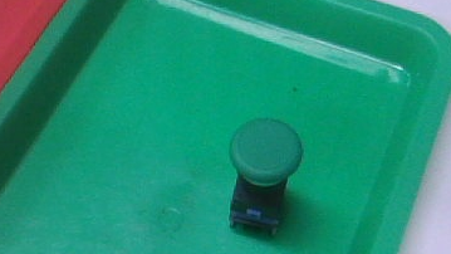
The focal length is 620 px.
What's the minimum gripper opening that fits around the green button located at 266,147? 3.6 cm.
